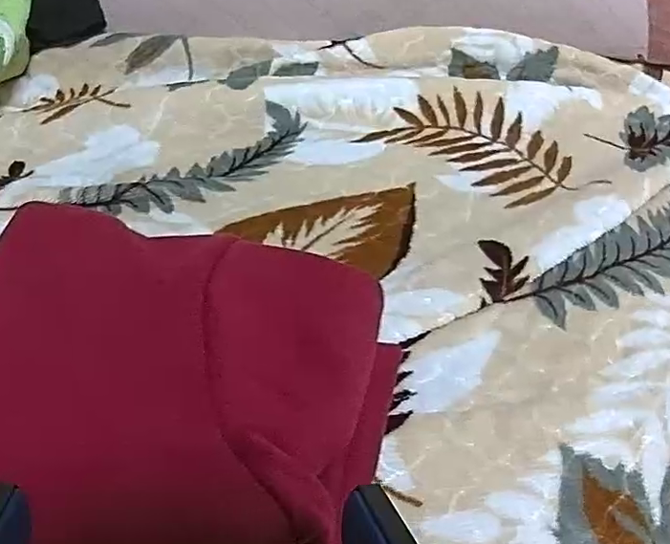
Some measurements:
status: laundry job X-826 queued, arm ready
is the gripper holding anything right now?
no, its jaws are open and nothing is gripped between them.
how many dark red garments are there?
there is one dark red garment.
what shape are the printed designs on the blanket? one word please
leaves
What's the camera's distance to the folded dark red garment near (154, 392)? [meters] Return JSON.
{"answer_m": 0.207}
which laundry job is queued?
the queued laundry job is X-826.
